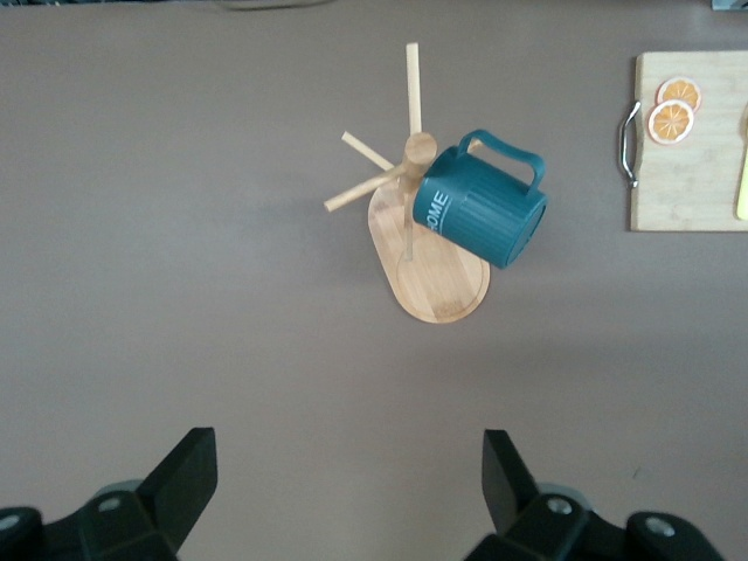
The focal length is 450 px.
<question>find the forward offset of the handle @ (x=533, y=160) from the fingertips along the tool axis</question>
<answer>approx. 8.3 in</answer>
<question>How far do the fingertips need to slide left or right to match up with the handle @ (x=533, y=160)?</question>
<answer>right: 5.3 in</answer>
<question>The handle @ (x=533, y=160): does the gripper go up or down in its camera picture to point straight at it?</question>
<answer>up</answer>
